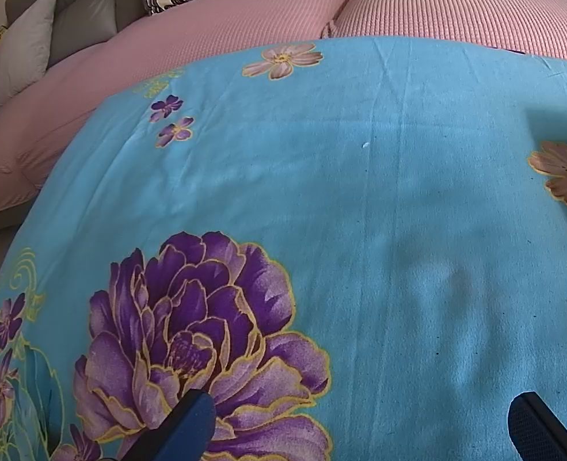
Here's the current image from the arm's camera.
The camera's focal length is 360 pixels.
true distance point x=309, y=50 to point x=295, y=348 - 32.8 cm.
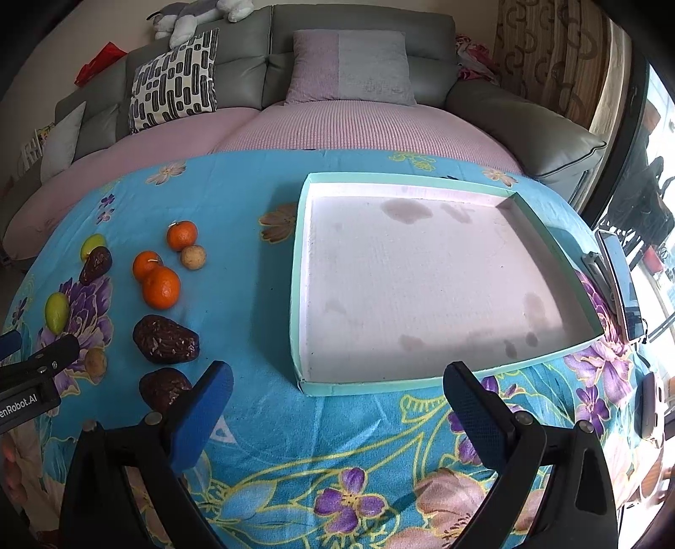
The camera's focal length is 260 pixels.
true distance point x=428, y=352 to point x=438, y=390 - 3.0 cm.
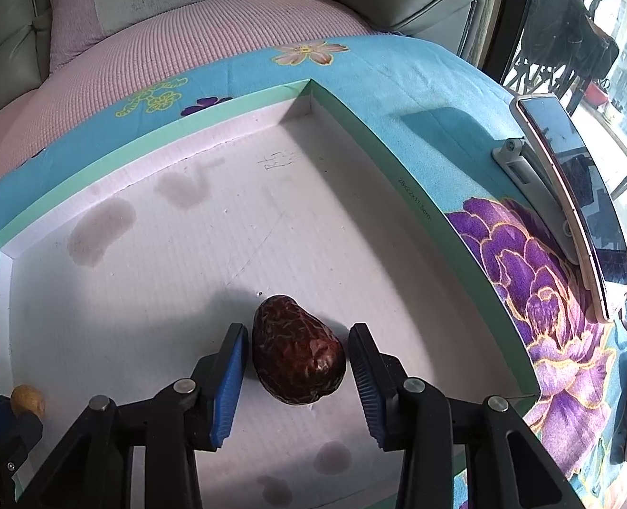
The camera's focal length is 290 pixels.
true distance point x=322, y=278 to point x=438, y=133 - 14.8 cm.
